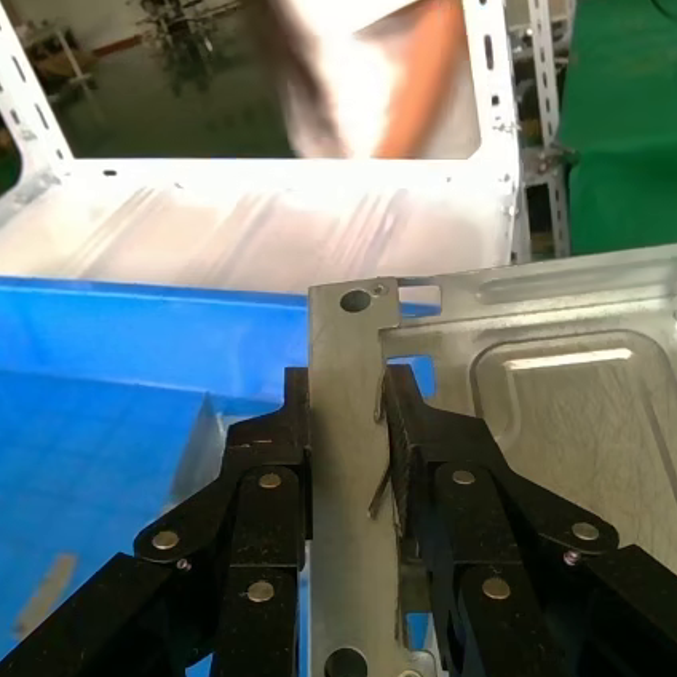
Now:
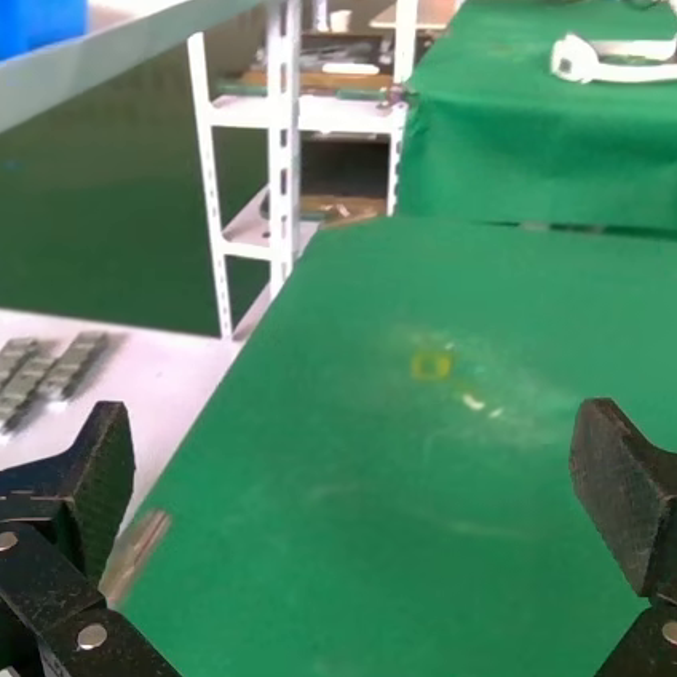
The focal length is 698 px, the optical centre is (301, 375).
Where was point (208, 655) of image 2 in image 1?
out of view
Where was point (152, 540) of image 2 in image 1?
out of view
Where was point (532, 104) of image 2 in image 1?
out of view
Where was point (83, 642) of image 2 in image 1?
on the gripper
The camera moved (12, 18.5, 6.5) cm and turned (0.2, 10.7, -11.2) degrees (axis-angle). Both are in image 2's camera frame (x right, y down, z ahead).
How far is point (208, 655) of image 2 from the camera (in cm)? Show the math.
Match in image 1: out of view, so can't triangulate
Depth by eye: about 37.9 cm
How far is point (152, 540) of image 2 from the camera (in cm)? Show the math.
Match in image 1: out of view, so can't triangulate
Depth by eye: about 43.9 cm
